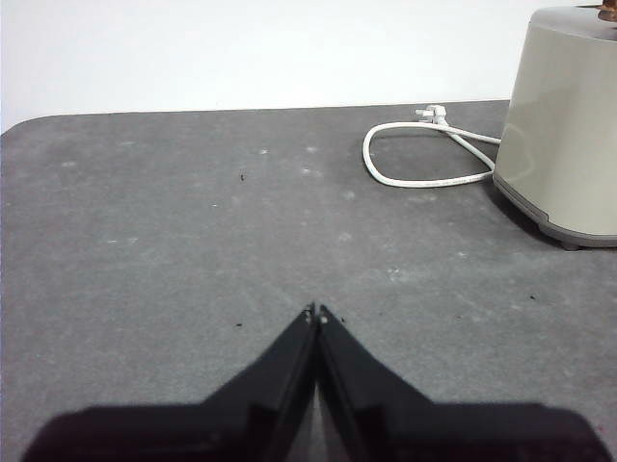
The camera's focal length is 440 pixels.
Q1. Check if the spot at pixel (x=347, y=428) is closer to camera than the spot at pixel (x=359, y=347). Yes or no?
A1. yes

Q2. Which is nearer in depth, the spot at pixel (x=133, y=56) or the spot at pixel (x=380, y=365)?
A2. the spot at pixel (x=380, y=365)

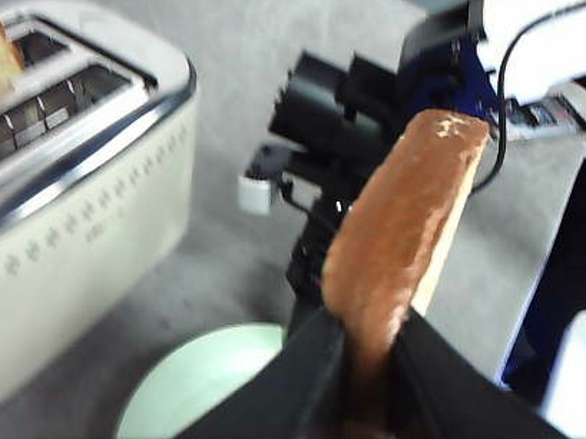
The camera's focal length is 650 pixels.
Q3. Check if the spot at pixel (x=271, y=39) is closer to camera than the spot at pixel (x=121, y=341). Yes or no?
A3. no

Q4. Which is nearer in depth, the spot at pixel (x=182, y=252) or the spot at pixel (x=384, y=36)?
A4. the spot at pixel (x=182, y=252)

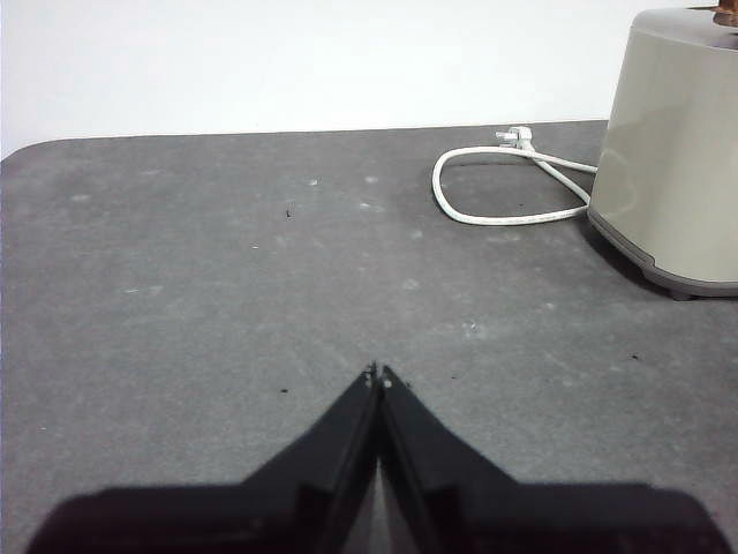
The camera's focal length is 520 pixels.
Q5. Check if the spot at pixel (x=179, y=429) is closer to camera than the spot at pixel (x=202, y=212). Yes or no?
A5. yes

Q6. Which is nearer in depth, the spot at pixel (x=379, y=209) or the spot at pixel (x=550, y=142)?
A6. the spot at pixel (x=379, y=209)

